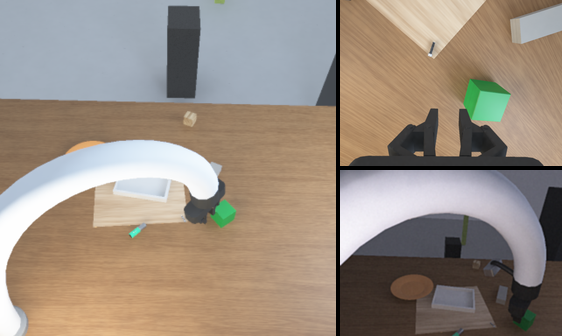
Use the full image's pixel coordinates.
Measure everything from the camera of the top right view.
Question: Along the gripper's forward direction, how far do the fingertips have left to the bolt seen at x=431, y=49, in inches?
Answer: Approx. 2 inches

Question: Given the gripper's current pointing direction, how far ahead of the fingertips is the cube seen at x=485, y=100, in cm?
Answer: Approx. 3 centimetres

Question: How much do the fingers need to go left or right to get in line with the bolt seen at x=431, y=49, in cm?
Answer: Left by 2 centimetres

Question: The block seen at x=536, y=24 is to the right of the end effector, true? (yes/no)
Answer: Yes

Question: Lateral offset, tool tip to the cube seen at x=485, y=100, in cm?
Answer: Right by 5 centimetres

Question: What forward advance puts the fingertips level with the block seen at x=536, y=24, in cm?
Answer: Approx. 7 centimetres

